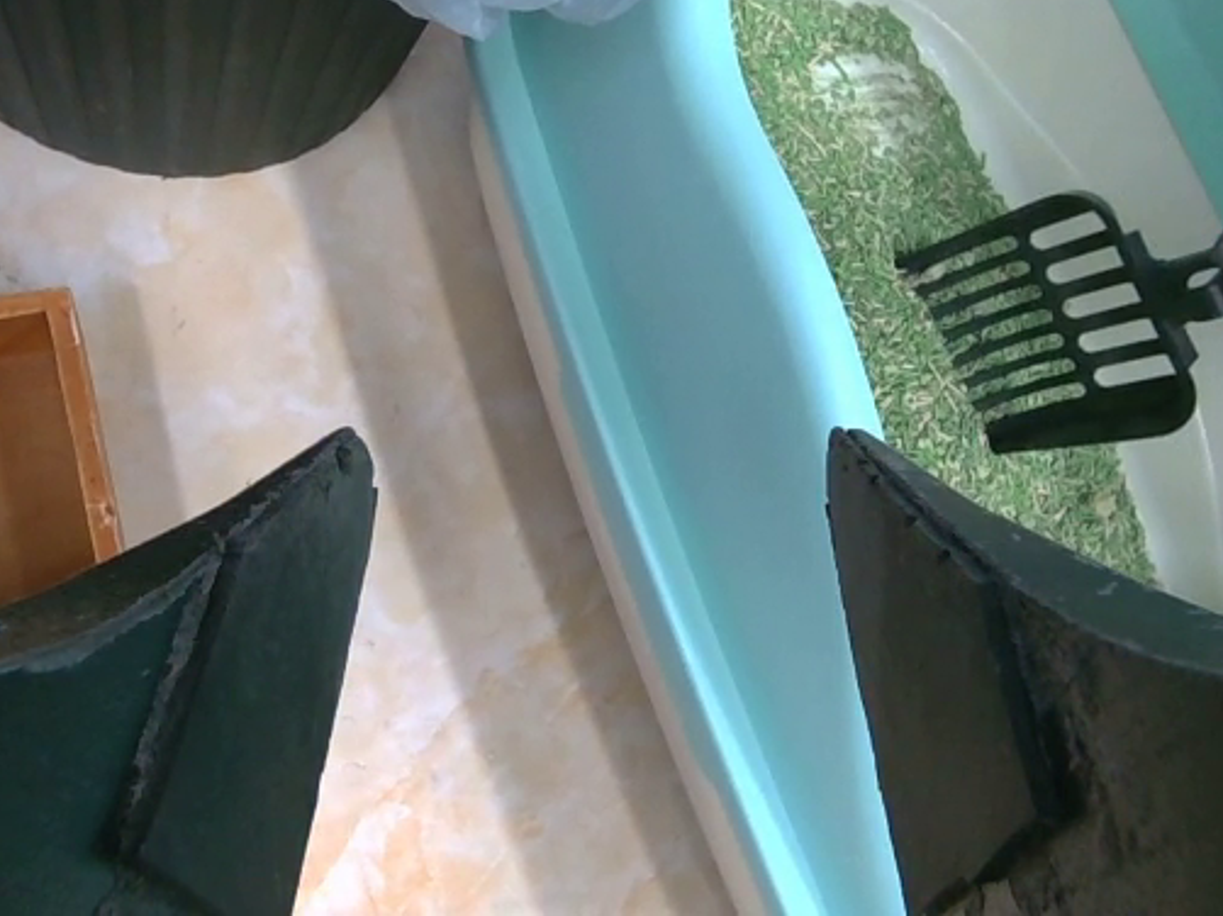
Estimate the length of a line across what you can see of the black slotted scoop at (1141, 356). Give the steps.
Actual size: about 7.8 cm
Endpoints: (1129, 233), (1150, 434)
Size in pixels = sqrt((1150 - 1129)^2 + (434 - 233)^2) = 202 px
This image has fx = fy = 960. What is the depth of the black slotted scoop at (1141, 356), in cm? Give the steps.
Depth = focal length * actual size / size in pixels = 960 * 7.8 / 202 = 37.1 cm
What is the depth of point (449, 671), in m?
0.33
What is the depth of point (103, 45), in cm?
23.8
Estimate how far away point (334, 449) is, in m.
0.13
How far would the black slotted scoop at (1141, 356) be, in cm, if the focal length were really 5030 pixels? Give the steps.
Depth = focal length * actual size / size in pixels = 5030 * 7.8 / 202 = 194.2 cm
